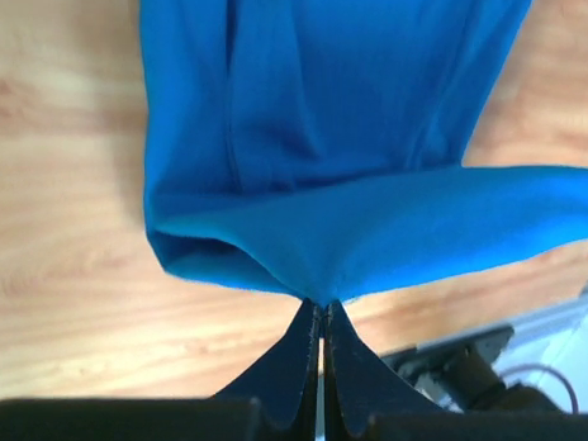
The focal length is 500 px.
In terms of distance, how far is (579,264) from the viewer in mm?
634

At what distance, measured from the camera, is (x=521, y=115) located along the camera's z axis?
1.315 feet

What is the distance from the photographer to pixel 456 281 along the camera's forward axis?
1.673 ft

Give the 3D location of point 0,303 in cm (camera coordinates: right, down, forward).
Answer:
(-16.6, 4.7, 28.7)

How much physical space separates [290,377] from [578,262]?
667mm

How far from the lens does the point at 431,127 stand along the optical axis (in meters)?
0.36

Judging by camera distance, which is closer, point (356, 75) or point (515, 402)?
point (356, 75)

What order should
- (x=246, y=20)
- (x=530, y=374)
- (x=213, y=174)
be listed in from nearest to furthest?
(x=246, y=20)
(x=213, y=174)
(x=530, y=374)

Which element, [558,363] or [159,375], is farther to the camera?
[558,363]

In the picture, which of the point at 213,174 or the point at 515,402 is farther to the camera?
the point at 515,402

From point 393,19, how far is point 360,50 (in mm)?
26

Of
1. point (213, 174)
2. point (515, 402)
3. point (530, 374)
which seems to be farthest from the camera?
point (530, 374)

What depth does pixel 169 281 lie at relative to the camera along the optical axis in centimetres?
33.4

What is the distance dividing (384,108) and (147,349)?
0.24m

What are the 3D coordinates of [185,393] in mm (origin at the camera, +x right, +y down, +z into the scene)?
(-90, 144, 411)

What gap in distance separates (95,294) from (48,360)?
0.06m

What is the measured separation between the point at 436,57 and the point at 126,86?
0.20 meters

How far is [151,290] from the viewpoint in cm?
33.1

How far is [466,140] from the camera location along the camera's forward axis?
0.37 m

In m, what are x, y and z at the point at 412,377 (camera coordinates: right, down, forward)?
(0.141, 0.186, 0.573)

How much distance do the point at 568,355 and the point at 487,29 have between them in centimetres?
67.6

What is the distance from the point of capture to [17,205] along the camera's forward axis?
10.21 inches

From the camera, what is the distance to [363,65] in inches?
12.07
